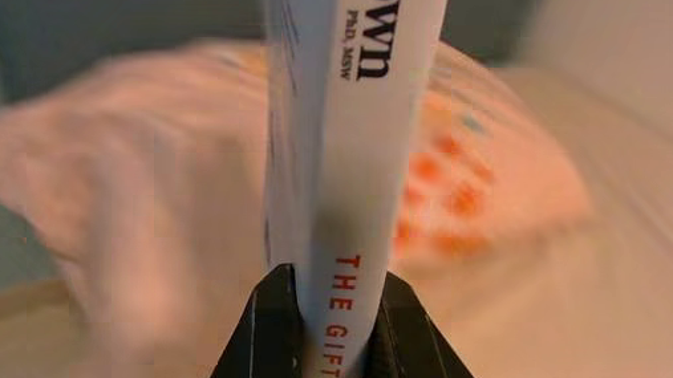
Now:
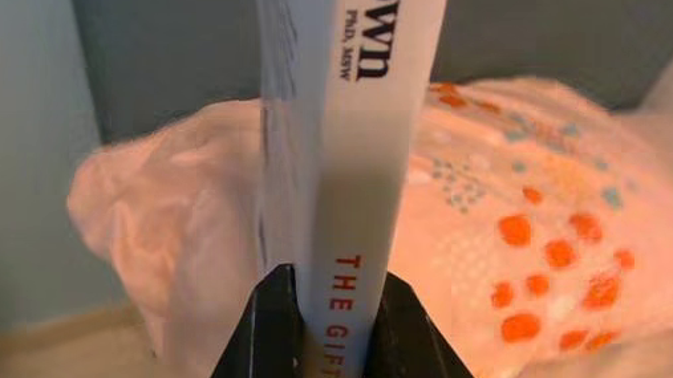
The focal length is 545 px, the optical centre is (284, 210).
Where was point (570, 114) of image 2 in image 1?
[442, 63]
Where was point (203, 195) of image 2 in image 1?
[110, 140]
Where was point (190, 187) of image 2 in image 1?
[98, 135]
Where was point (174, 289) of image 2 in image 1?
[89, 229]
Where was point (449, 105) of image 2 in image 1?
hidden
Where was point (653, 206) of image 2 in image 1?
[510, 131]
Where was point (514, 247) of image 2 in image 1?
hidden
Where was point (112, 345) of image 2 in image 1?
[39, 325]
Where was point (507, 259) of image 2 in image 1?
hidden
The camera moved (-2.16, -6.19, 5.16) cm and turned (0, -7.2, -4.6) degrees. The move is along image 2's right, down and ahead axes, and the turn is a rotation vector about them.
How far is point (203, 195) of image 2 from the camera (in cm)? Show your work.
In image 1: (110, 140)
Lens distortion: small
Corrected for the turn = (110, 140) rotated by (0, 7.2, 4.6) degrees = (189, 132)
Parallax in y = 132 − 195 = -63 px
Pixels from centre = 132 − 210 = -78 px
Depth = (focal length × move down − pixels from centre × move ahead) ÷ parallax = (545 × (-6.19) − (-78) × 5.16) ÷ (-63) = (-3373.55 − (-402.48)) ÷ (-63) = -2971.07 ÷ (-63) = 47.2 cm
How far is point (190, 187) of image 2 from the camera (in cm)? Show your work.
In image 1: (98, 135)
Lens distortion: small
Corrected for the turn = (98, 135) rotated by (0, 7.2, 4.6) degrees = (178, 126)
Parallax in y = 126 − 187 = -61 px
Pixels from centre = 126 − 210 = -84 px
Depth = (focal length × move down − pixels from centre × move ahead) ÷ parallax = (545 × (-6.19) − (-84) × 5.16) ÷ (-61) = (-3373.55 − (-433.44)) ÷ (-61) = -2940.11 ÷ (-61) = 48.2 cm
